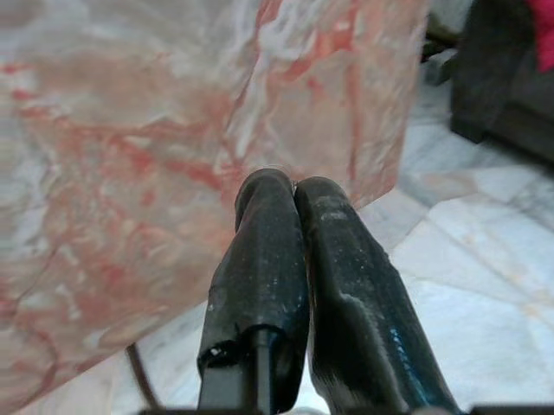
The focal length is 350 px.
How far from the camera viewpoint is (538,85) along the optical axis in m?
0.832

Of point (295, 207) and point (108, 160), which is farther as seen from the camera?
point (108, 160)

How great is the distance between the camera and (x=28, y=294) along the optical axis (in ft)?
1.400

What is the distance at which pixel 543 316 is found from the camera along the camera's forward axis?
75.3cm

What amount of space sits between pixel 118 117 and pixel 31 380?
41.8 cm

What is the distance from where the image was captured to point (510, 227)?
2.782 feet

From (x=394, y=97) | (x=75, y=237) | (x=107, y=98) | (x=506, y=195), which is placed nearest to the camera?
(x=107, y=98)

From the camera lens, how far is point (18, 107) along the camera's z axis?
1.061 feet

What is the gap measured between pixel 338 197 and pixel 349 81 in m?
0.506

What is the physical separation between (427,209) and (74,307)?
2.567 ft

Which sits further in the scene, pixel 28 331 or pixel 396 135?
pixel 396 135

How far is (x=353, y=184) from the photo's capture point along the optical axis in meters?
0.718

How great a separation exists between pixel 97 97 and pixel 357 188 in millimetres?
529

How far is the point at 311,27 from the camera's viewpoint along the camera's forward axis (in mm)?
448

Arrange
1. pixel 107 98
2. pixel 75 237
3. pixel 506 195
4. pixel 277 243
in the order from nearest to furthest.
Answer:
pixel 277 243
pixel 107 98
pixel 75 237
pixel 506 195

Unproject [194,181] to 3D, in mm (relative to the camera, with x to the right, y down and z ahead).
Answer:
(-110, -27, 471)

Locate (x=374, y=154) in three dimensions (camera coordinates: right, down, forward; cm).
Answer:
(19.7, -9.5, 70.0)

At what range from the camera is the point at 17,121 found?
0.328m

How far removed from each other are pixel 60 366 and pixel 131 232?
254 mm

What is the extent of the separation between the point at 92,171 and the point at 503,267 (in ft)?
2.839

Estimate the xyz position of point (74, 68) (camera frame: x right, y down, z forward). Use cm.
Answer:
(-19.1, -12.6, 33.1)

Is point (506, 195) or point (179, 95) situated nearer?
point (179, 95)

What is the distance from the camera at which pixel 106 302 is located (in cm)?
49.9
